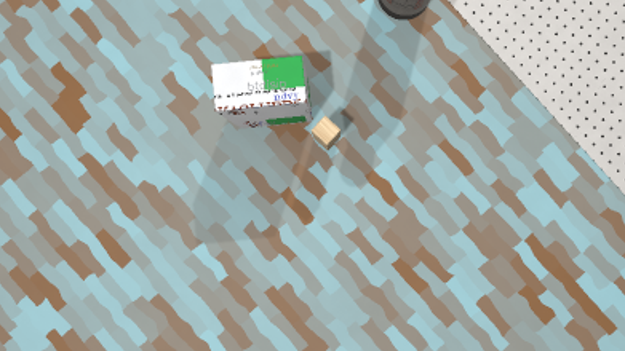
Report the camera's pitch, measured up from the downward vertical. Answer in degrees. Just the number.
3
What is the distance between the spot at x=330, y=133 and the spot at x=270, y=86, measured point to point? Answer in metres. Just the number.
0.077
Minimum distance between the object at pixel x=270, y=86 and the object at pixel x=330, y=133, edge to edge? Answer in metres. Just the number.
0.014
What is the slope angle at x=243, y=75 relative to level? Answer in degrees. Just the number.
0
